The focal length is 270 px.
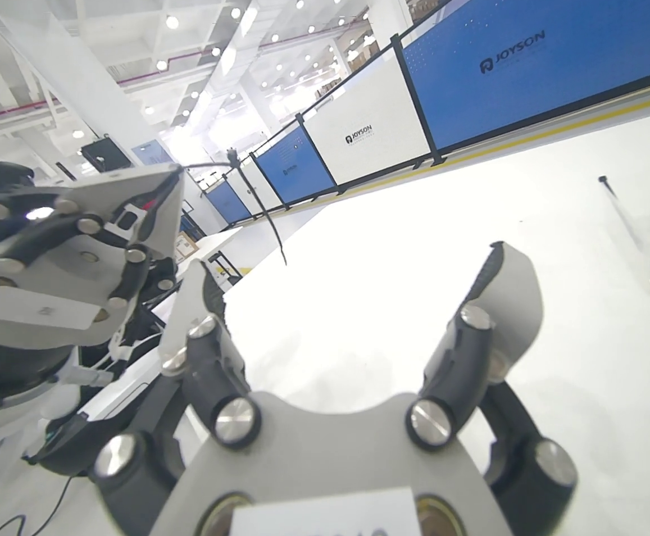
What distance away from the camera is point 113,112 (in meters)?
4.414

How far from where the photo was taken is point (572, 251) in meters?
0.208

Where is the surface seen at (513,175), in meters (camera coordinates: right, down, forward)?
(0.283, -0.140, 0.347)

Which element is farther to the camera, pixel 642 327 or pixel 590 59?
pixel 590 59

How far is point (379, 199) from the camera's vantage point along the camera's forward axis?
570 millimetres

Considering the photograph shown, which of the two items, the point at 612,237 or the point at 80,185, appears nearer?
the point at 80,185

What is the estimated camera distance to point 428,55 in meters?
1.751

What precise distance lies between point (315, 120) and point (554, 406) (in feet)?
10.133

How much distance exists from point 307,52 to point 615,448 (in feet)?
30.455

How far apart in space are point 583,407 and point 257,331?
1.187 feet

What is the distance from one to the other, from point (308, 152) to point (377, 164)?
2.950 ft

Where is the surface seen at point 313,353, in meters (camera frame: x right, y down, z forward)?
(-0.009, 0.093, 0.293)

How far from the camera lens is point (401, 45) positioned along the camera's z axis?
1806 millimetres

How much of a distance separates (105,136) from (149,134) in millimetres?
634

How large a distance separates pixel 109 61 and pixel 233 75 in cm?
267.5

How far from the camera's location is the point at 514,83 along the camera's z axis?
1591 millimetres

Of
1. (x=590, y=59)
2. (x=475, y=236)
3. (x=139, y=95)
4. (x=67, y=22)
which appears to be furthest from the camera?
(x=139, y=95)

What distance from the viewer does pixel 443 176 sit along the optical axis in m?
0.471

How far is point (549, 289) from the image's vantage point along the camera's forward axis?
0.196 meters

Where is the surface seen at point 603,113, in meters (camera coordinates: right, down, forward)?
(1.748, -0.968, 1.381)

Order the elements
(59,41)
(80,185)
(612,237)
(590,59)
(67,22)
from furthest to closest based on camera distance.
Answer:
(67,22), (59,41), (590,59), (612,237), (80,185)

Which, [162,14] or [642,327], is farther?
[162,14]

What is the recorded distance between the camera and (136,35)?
5.589 m
